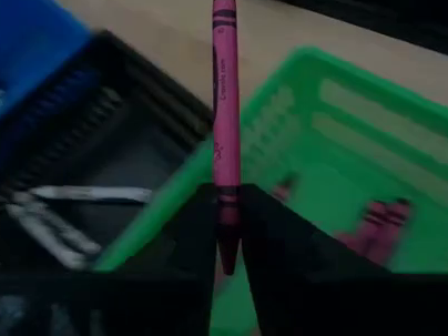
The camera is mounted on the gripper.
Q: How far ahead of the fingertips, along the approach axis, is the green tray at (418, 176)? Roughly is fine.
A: 2 inches
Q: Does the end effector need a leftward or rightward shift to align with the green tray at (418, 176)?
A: Right
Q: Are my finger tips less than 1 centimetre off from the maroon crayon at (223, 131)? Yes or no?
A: No
